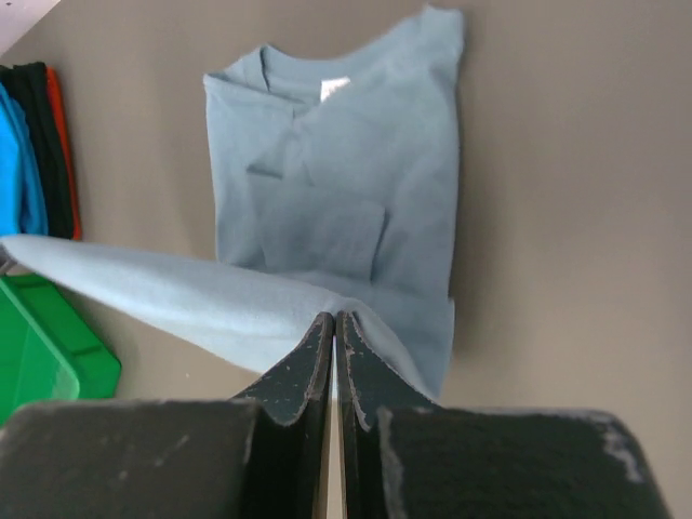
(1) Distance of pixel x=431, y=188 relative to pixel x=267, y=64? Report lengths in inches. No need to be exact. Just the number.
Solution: 7
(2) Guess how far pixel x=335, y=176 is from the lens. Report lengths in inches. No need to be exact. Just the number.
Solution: 14
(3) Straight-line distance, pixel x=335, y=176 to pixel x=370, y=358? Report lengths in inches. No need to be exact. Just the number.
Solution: 10
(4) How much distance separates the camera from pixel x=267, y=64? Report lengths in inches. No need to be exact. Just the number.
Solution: 14
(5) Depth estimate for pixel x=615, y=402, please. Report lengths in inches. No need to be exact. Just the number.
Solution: 10
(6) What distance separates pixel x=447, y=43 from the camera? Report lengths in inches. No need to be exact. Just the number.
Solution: 11
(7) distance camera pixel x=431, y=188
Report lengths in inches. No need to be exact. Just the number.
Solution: 12
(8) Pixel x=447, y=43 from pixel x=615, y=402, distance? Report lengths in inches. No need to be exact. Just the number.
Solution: 10
